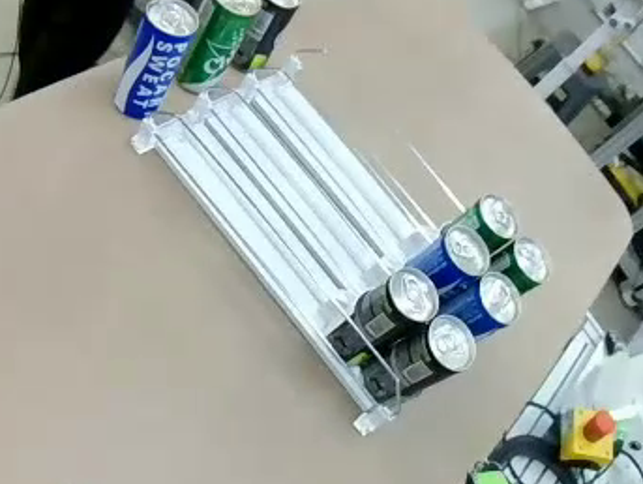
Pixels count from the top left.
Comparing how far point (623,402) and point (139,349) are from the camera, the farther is point (623,402).
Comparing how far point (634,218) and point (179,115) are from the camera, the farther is point (634,218).
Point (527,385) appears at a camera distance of 79 cm.
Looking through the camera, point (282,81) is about 81 cm away.
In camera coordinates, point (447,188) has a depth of 87 cm.
